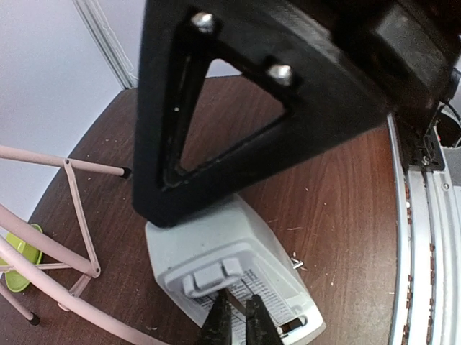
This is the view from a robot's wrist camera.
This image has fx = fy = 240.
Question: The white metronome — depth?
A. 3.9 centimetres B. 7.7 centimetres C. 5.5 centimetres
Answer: B. 7.7 centimetres

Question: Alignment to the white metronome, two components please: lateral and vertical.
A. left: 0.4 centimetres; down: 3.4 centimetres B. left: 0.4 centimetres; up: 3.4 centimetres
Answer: B. left: 0.4 centimetres; up: 3.4 centimetres

